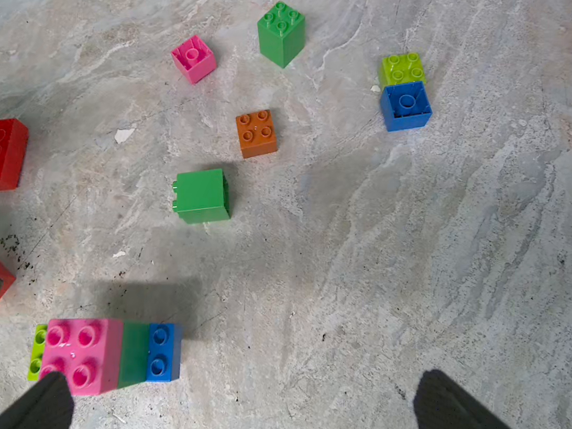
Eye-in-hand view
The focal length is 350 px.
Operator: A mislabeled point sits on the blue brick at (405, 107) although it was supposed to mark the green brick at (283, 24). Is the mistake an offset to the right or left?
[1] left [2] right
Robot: 2
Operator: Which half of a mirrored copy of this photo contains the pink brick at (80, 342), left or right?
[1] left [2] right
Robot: 2
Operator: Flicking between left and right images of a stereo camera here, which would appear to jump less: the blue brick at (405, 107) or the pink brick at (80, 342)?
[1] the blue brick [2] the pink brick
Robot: 1
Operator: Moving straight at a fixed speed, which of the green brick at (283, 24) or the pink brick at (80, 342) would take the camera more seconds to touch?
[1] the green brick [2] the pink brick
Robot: 1
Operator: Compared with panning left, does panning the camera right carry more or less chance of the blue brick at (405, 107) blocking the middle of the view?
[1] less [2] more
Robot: 2
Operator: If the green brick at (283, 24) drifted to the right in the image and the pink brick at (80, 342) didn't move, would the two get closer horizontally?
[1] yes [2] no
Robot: 2
